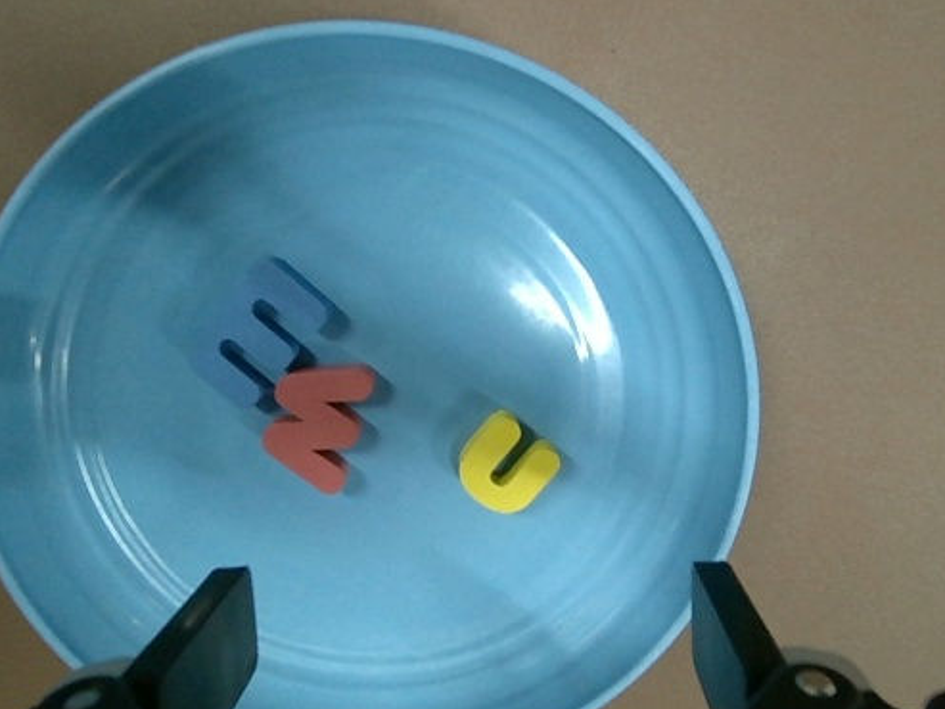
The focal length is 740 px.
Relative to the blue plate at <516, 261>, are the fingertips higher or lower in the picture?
lower

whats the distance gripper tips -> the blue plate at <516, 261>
7.9 centimetres

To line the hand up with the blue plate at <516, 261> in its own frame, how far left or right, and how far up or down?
right 0.9 centimetres, then up 6.7 centimetres

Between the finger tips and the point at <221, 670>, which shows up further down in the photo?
the point at <221, 670>

